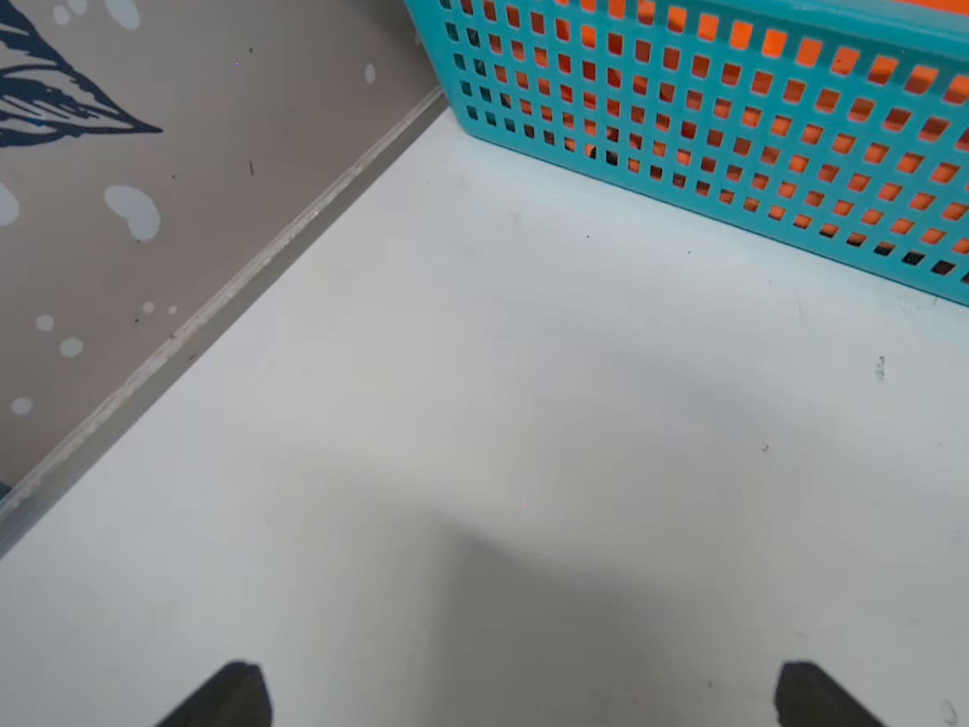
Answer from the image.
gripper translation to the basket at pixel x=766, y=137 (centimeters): right: 9; up: 7; forward: 15
